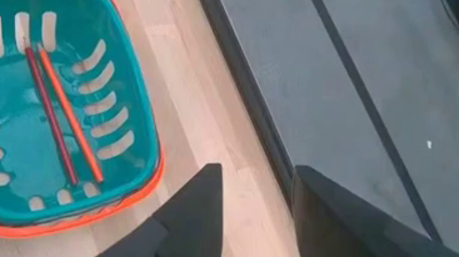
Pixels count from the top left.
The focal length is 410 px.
To line the gripper up with the teal basket at <0, 16> in its own frame, it must move 13 mm up.
I need to move sideways to line up with the red pencil at <28, 53>, and the move is 221 mm to the left.
The teal basket at <0, 16> lies to the gripper's left.
Depth-wise, along the approach, the teal basket at <0, 16> lies in front of the fingers by 312 mm.
Moving straight along its axis, the tool tip reaches the level of the red pencil at <28, 53> after 347 mm.
